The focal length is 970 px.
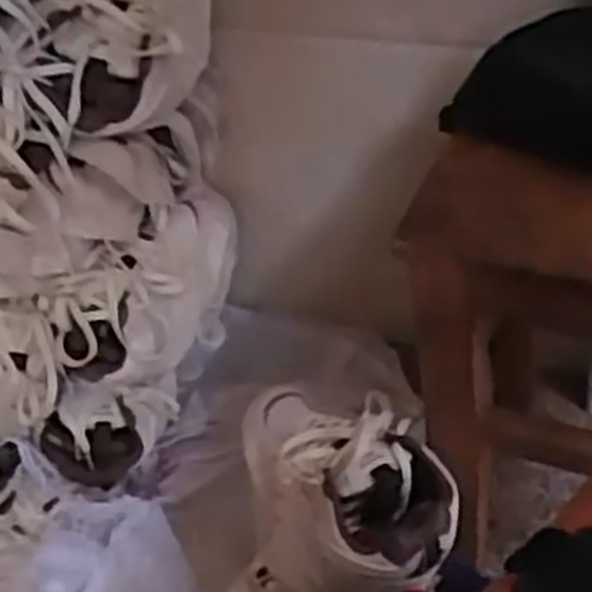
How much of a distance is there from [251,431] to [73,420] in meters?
0.19

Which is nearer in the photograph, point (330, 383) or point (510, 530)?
point (510, 530)

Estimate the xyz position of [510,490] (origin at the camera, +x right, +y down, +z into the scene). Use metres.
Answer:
(0.215, 0.195, 0.954)

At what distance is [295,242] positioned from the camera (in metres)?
1.15

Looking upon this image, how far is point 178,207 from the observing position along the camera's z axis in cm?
93.4

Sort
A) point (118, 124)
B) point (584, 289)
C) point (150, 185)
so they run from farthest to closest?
point (150, 185)
point (118, 124)
point (584, 289)

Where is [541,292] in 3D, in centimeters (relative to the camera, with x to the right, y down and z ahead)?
(15.2, -0.2, 59.0)

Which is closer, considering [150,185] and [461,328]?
[461,328]

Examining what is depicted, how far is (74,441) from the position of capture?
36.68 inches

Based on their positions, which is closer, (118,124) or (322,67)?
(118,124)

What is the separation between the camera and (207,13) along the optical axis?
0.91m

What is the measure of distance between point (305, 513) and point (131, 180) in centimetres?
32.9

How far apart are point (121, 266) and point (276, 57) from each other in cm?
23.9

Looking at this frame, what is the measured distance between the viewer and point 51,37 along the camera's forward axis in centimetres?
78.8

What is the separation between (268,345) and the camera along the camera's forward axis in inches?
44.10

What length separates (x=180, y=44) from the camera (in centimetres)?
76.6

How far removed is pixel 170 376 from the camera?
3.167 ft

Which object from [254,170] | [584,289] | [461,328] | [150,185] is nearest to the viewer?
[584,289]

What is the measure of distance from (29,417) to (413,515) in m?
0.34

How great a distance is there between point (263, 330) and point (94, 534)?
1.155ft

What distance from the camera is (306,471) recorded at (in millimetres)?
736

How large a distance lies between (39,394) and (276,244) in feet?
1.27

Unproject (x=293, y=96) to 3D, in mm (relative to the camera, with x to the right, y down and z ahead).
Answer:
(-1, -189, 932)
